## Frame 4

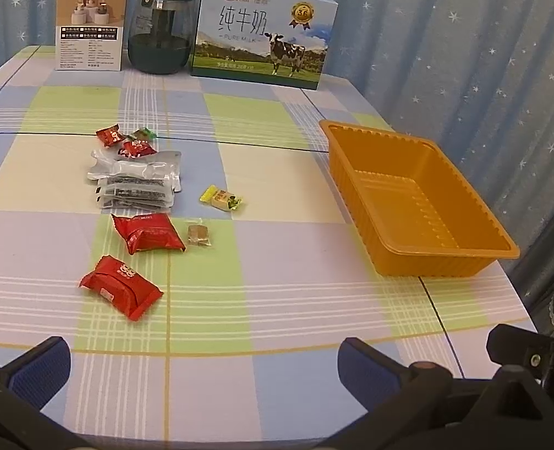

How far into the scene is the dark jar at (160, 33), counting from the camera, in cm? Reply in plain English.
The dark jar at (160, 33) has a depth from the camera of 70.4 cm.
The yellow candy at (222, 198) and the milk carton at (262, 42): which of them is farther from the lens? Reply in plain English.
For the yellow candy at (222, 198) versus the milk carton at (262, 42), the deeper object is the milk carton.
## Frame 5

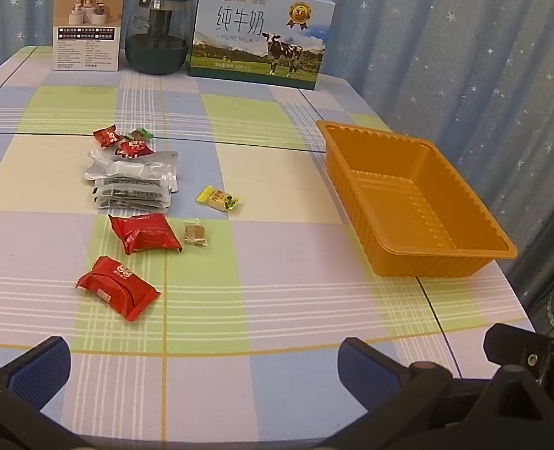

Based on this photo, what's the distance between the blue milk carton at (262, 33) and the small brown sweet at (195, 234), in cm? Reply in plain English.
Measured in 3D, the distance from the blue milk carton at (262, 33) to the small brown sweet at (195, 234) is 52.0 cm.
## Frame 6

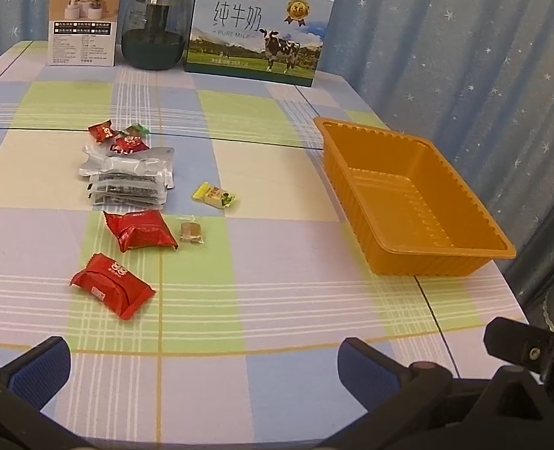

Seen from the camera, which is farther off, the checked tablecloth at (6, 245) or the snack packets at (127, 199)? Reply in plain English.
Between the snack packets at (127, 199) and the checked tablecloth at (6, 245), the one that lies farther from the camera is the snack packets.
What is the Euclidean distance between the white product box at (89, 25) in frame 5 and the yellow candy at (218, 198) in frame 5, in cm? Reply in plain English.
The real-world distance between the white product box at (89, 25) in frame 5 and the yellow candy at (218, 198) in frame 5 is approximately 47.5 cm.
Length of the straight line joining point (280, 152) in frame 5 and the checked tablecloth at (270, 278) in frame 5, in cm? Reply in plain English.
The distance separating point (280, 152) in frame 5 and the checked tablecloth at (270, 278) in frame 5 is roughly 25.7 cm.
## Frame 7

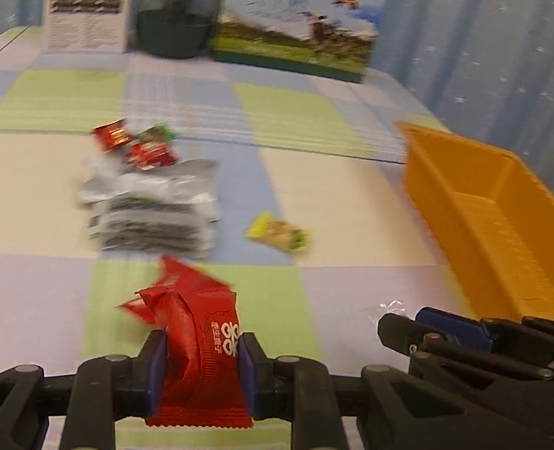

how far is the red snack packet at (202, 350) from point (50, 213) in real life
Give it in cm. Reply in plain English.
From point (50, 213) to the red snack packet at (202, 350) it is 21.6 cm.
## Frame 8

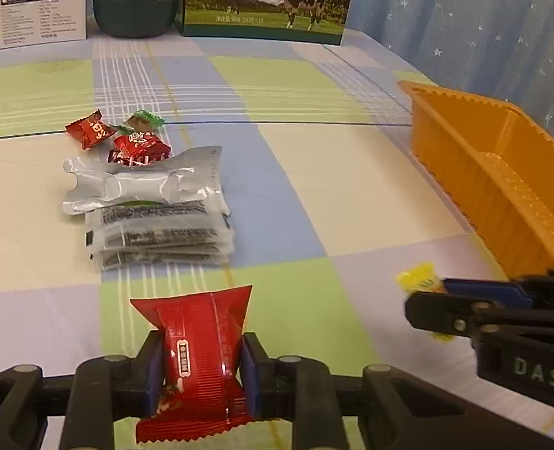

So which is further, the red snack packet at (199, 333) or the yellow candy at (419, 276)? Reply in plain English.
From the camera's viewpoint, the farther of the red snack packet at (199, 333) and the yellow candy at (419, 276) is the yellow candy.
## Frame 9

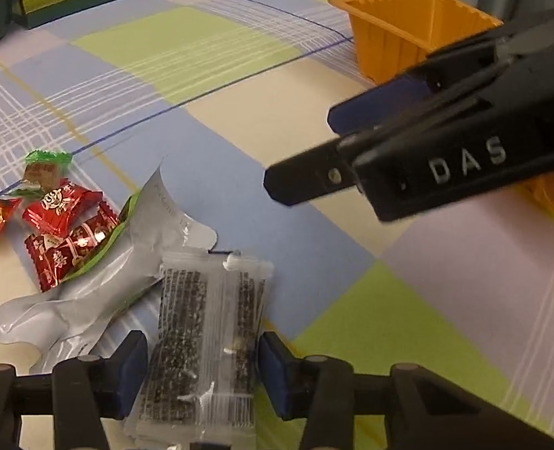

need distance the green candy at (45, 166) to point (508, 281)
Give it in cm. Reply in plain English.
Between the green candy at (45, 166) and point (508, 281), the distance is 27.8 cm.
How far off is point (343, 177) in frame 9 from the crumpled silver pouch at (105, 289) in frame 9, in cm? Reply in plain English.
The distance separating the crumpled silver pouch at (105, 289) in frame 9 and point (343, 177) in frame 9 is roughly 10.3 cm.
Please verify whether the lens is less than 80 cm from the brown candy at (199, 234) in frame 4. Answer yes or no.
Yes.
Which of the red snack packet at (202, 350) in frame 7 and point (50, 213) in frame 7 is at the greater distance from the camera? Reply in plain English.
Between the red snack packet at (202, 350) in frame 7 and point (50, 213) in frame 7, the greater distance from the camera belongs to point (50, 213) in frame 7.
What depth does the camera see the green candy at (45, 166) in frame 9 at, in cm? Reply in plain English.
From where the picture was taken, the green candy at (45, 166) in frame 9 is about 20.7 cm away.
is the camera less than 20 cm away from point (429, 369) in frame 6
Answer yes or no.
Yes.
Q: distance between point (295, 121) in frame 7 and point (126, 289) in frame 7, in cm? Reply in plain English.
The 3D distance between point (295, 121) in frame 7 and point (126, 289) in frame 7 comes to 33.2 cm.
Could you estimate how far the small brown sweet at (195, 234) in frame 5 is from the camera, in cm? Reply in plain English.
Relative to the camera, the small brown sweet at (195, 234) in frame 5 sits at a depth of 41.8 cm.
